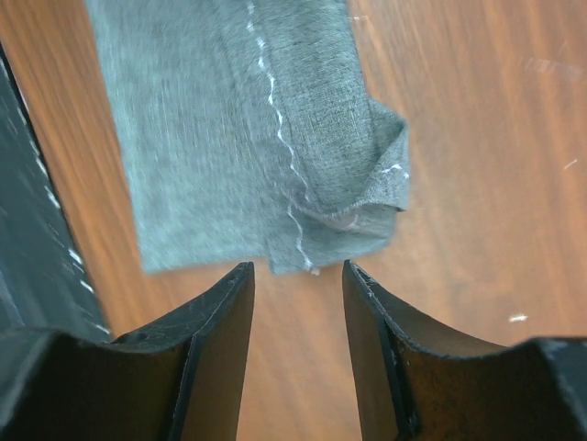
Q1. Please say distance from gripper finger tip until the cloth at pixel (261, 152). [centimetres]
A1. 10.8 cm

